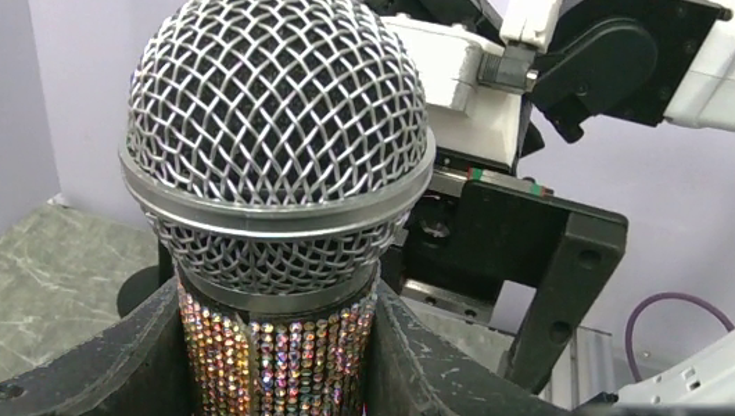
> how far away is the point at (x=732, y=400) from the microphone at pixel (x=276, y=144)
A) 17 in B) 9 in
A
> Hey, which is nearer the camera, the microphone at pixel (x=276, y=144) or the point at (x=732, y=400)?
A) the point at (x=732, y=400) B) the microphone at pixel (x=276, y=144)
B
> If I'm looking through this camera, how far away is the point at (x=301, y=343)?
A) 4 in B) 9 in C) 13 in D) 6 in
A
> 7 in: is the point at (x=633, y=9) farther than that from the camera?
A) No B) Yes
B
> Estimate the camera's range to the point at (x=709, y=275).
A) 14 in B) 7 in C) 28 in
C
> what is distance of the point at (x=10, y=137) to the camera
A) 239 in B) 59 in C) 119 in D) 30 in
D
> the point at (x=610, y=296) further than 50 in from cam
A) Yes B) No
B
